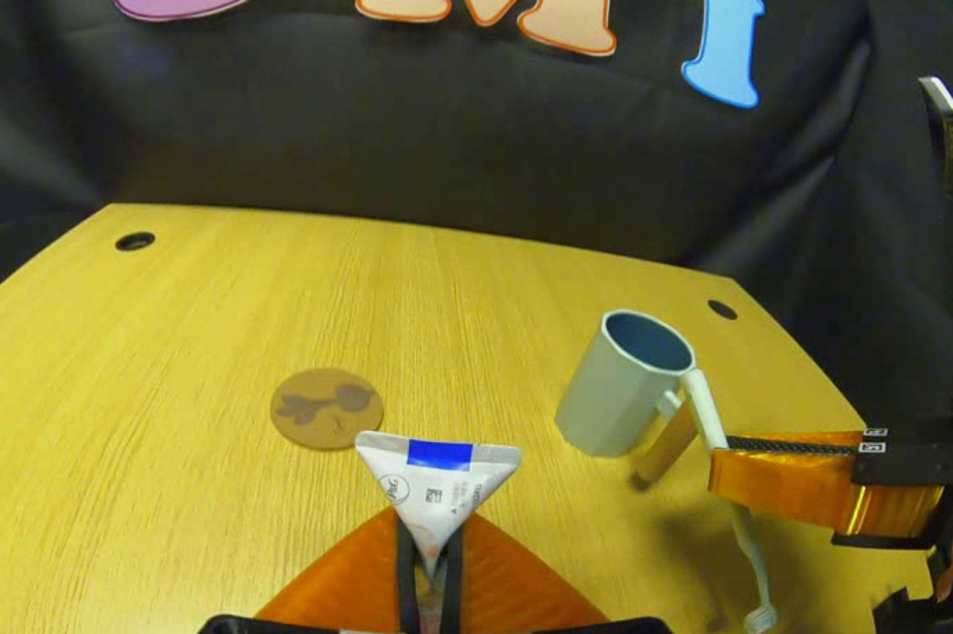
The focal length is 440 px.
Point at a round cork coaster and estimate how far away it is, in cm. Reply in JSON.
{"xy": [323, 402], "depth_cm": 32.9}
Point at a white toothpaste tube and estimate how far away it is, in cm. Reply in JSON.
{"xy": [441, 478], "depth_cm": 13.0}
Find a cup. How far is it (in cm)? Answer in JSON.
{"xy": [639, 384], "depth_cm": 27.5}
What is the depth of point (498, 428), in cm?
34.0
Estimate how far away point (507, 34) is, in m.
0.438
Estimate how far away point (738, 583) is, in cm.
22.4
